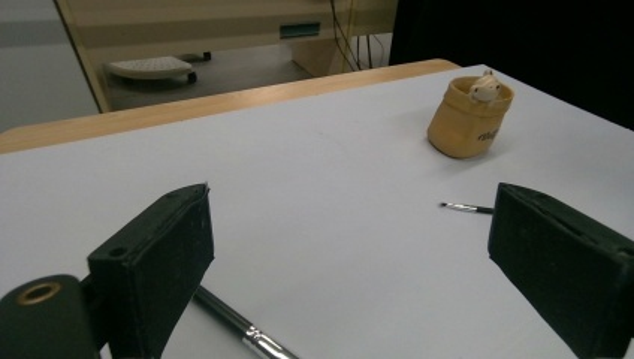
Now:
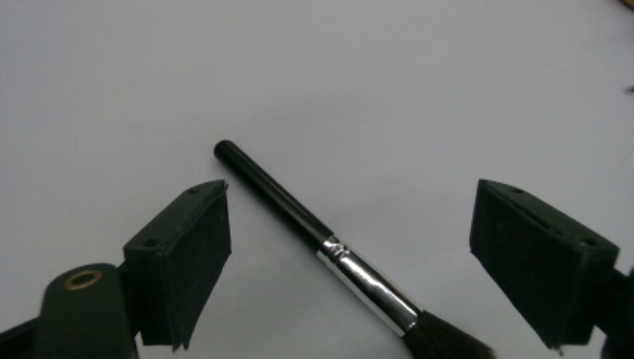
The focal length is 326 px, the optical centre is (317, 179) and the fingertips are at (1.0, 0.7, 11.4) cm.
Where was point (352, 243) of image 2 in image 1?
[270, 328]
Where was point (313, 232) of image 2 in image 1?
[239, 325]
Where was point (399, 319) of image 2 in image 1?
out of view
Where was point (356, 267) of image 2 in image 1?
[268, 347]
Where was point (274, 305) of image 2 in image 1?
out of view
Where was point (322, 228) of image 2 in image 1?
[245, 322]
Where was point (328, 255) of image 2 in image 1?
[249, 339]
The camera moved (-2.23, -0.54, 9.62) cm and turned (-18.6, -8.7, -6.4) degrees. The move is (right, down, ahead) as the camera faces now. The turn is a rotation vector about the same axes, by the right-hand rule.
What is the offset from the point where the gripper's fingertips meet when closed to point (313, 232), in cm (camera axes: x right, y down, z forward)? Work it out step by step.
In image 1: (239, 325)
Lens distortion: small
Corrected for the turn = (239, 325) rotated by (18.6, 8.7, 6.4) degrees = (286, 203)
Disparity in y = 203 - 232 = -29 px
Pixels from centre = 203 - 179 = 24 px
Depth = (focal length * move down - pixels from centre * move ahead) / disparity = (326 * (-0.54) - 24 * 9.62) / (-29) = (-176.04 - 230.88) / (-29) = -406.92 / (-29) = 14.0 cm
Right of the camera = (x - centre x) * depth / focal length = (313 - 317) * 14.0 / 326 = -0.2 cm
Down from the camera = (y - centre y) * depth / focal length = (232 - 179) * 14.0 / 326 = 2.3 cm
From the fingertips = (right, down, depth) - fingertips = (-0.2, 2.3, 14.0) - (1.0, 0.7, 11.4) = (-1.2, 1.6, 2.6) cm
Is that point where the fingertips would close? no
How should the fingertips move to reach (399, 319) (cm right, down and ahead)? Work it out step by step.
In image 1: out of view, so can't triangulate
Depth by eye ~ 12.8 cm
Right of the camera = (x - centre x) * depth / focal length = (399 - 317) * 12.8 / 326 = 3.2 cm
Down from the camera = (y - centre y) * depth / focal length = (319 - 179) * 12.8 / 326 = 5.5 cm
From the fingertips = (right, down, depth) - fingertips = (3.2, 5.5, 12.8) - (1.0, 0.7, 11.4) = (2.2, 4.8, 1.4) cm
Is that point where the fingertips would close? no
